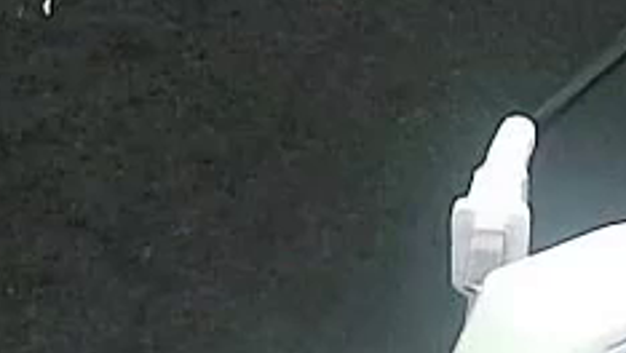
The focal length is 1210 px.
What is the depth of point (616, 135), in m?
0.271
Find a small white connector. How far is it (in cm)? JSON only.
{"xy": [490, 196], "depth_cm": 22.8}
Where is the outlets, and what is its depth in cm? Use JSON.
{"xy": [579, 319], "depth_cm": 20.4}
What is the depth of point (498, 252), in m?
0.228
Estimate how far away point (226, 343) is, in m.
0.226
